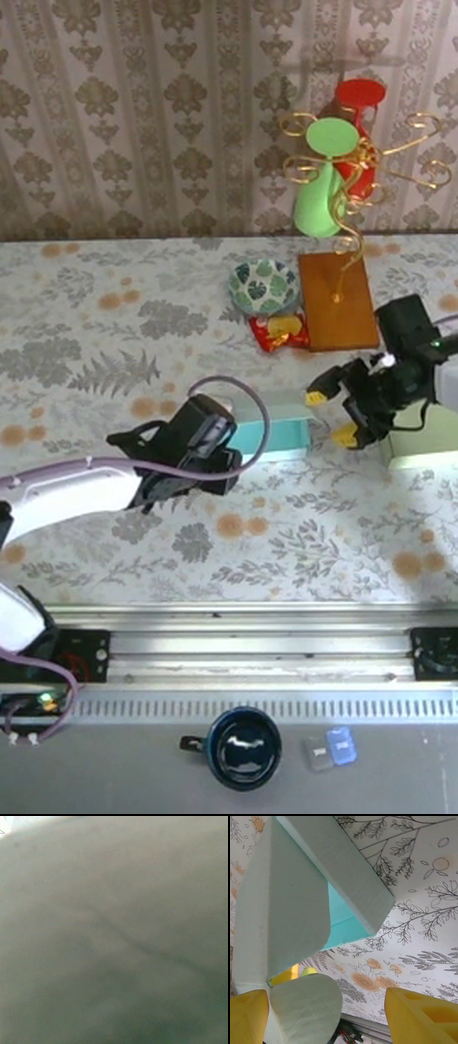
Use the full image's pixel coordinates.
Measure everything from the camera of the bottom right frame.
How far the fingers are from the box at (287, 897)? (in cm)
I estimate 5.7 centimetres.

